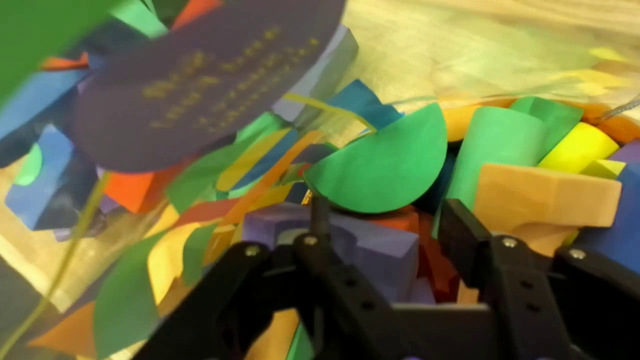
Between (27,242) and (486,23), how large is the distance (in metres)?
0.467

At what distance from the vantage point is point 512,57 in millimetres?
254

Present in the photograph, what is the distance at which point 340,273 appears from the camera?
0.097 meters

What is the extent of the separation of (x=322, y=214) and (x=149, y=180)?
0.490 ft

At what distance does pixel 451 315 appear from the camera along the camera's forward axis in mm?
92

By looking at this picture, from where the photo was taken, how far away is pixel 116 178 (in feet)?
0.817

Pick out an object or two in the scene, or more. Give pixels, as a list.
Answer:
- purple block (383, 245)
- red block (437, 262)
- green half-circle block (385, 165)

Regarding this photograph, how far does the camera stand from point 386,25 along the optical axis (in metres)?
0.281

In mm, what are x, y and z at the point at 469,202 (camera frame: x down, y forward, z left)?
(10, 176, -71)

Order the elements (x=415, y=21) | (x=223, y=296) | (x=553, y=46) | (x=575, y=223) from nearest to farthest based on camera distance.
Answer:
(x=223, y=296) < (x=575, y=223) < (x=553, y=46) < (x=415, y=21)

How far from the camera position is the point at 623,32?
23.2 centimetres

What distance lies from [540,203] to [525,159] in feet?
0.107

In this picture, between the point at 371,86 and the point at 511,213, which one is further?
the point at 371,86

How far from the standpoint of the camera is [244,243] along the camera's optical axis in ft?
0.381

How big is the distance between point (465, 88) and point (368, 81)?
71 mm

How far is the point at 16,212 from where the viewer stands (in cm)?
27.8

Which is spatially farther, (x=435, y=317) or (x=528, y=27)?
(x=528, y=27)

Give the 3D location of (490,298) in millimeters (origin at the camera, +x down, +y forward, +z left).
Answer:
(34, 105, -48)
